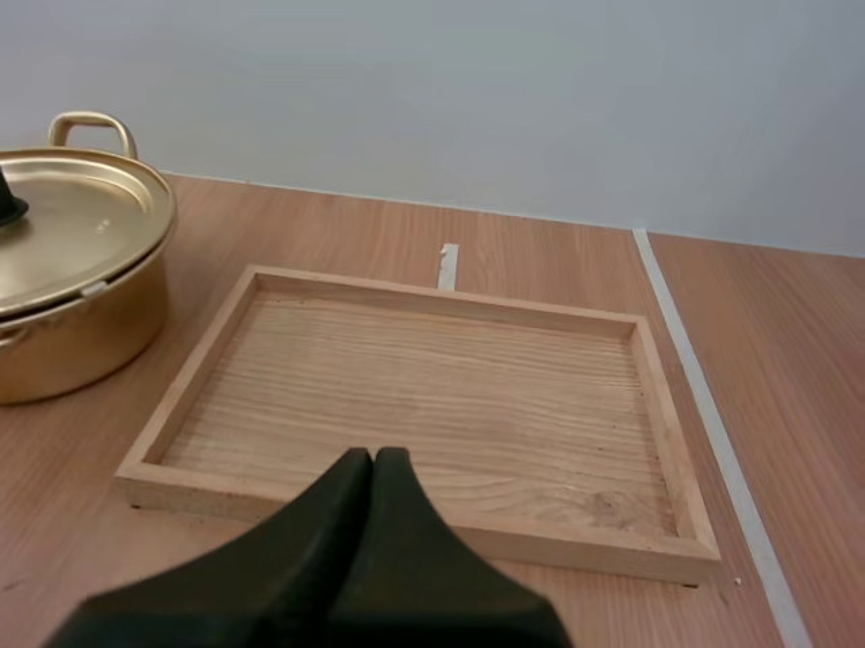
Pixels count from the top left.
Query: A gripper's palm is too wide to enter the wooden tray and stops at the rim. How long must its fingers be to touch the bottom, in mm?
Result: about 16 mm
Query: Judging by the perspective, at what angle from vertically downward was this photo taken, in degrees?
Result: about 49 deg
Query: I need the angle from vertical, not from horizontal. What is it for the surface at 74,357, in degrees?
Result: about 11 deg
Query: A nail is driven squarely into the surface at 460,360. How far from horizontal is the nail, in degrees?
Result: about 90 deg
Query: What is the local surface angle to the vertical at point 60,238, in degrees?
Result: about 80 deg
